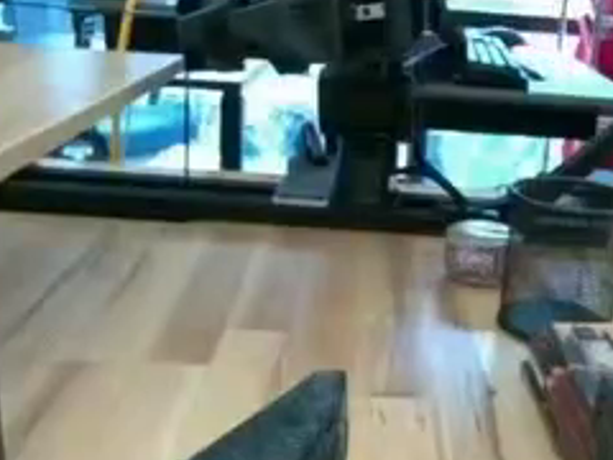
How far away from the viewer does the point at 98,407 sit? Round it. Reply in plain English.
Around 44 centimeters.

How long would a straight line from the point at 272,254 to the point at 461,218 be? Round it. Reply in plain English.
Best guess: 17 centimeters.

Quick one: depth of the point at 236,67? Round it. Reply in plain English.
The point at 236,67 sits about 59 centimeters away.

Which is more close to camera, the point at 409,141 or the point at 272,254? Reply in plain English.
The point at 272,254 is closer to the camera.

